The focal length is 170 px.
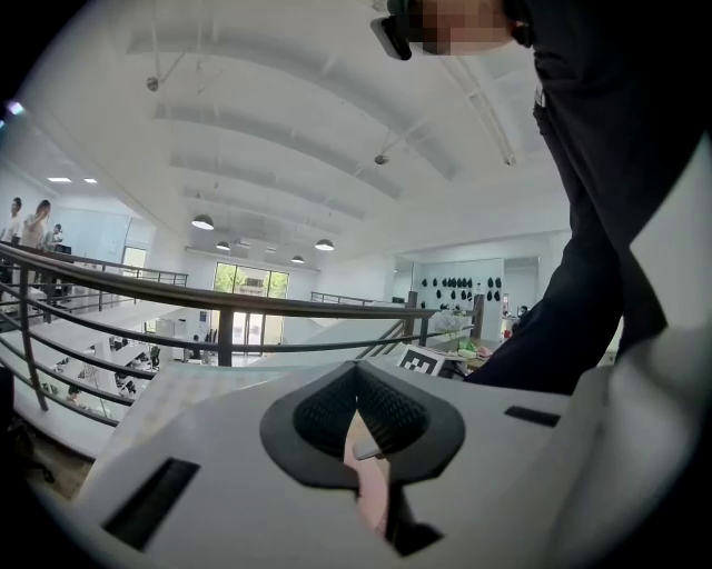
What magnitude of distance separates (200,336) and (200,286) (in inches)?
90.42

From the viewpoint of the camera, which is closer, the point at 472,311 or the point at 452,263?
the point at 472,311

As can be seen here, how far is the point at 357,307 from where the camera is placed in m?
0.986

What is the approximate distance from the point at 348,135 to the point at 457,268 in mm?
4368

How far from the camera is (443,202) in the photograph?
3047 millimetres

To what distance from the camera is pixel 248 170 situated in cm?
329.2

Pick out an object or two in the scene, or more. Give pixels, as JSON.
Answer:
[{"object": "white vaulted ceiling", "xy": [277, 111]}]

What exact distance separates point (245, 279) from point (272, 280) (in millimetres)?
1062

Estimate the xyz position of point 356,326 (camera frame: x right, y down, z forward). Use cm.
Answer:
(3.3, 76.3, 278.9)

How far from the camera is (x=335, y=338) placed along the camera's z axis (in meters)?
2.581

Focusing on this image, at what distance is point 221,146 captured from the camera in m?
2.392

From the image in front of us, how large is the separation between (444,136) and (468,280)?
11.945 ft

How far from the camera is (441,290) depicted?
4.879 m

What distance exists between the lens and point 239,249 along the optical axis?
580.3cm

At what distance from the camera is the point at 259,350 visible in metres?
0.696

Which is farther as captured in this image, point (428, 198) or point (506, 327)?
point (506, 327)

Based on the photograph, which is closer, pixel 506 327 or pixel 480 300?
pixel 480 300

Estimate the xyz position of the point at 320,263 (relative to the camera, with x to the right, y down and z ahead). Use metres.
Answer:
(-1.390, -0.714, 6.856)
